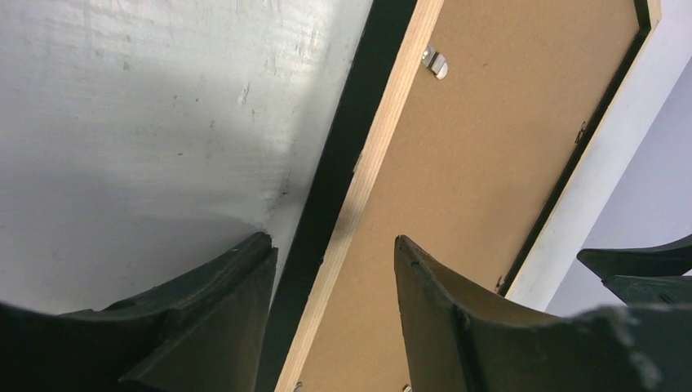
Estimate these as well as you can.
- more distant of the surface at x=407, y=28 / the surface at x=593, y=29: surface at x=593, y=29
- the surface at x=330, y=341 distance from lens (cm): 20.7
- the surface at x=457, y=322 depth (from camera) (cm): 6.4
